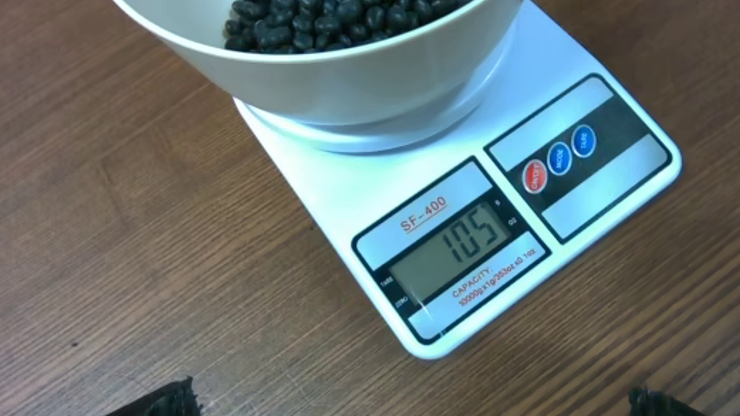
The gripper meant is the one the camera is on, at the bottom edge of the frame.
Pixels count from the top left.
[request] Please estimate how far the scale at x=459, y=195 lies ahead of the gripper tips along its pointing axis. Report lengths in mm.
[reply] about 121 millimetres
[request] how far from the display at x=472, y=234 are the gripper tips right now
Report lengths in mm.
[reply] about 112 millimetres
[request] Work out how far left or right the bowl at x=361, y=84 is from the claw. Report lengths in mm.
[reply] left 20 millimetres
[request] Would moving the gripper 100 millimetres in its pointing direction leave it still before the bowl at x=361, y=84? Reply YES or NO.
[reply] NO
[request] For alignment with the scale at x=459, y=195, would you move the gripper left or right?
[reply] right
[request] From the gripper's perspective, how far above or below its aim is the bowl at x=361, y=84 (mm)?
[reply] up 55 millimetres
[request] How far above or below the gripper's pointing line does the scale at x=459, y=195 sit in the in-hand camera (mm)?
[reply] up 4 millimetres
